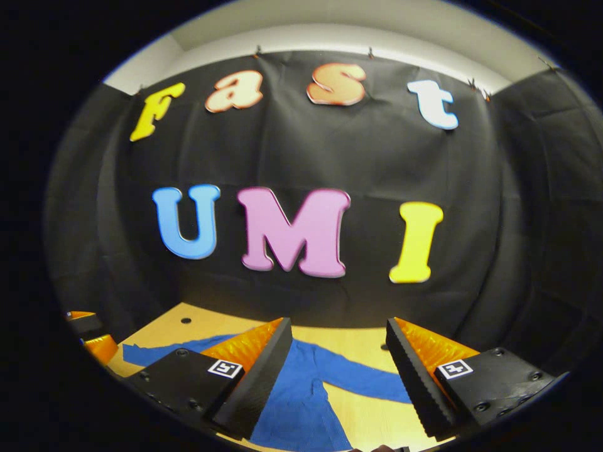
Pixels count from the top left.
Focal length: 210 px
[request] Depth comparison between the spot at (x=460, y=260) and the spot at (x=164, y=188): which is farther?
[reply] The spot at (x=164, y=188).
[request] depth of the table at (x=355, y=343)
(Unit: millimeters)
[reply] 611 mm.
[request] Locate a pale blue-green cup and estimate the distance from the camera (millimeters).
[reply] Pale blue-green cup not visible.
